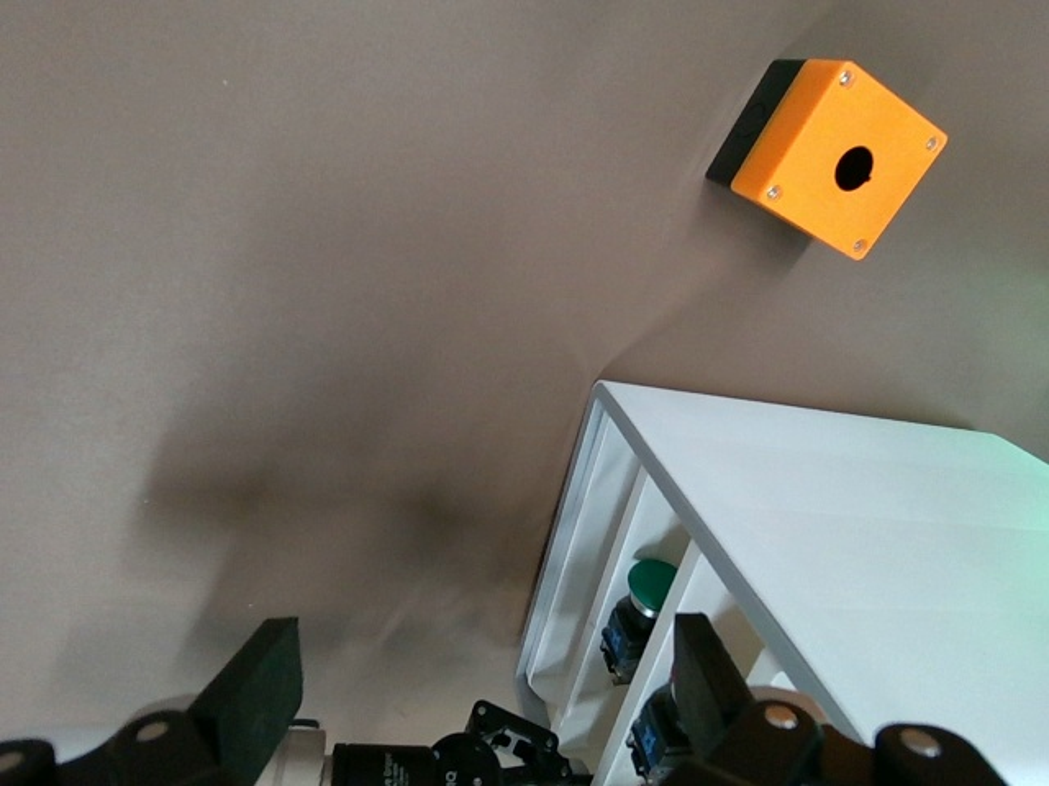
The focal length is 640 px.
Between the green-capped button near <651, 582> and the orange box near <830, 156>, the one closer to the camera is the orange box.
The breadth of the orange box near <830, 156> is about 9.8 cm.
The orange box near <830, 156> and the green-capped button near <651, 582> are 24.7 cm apart.
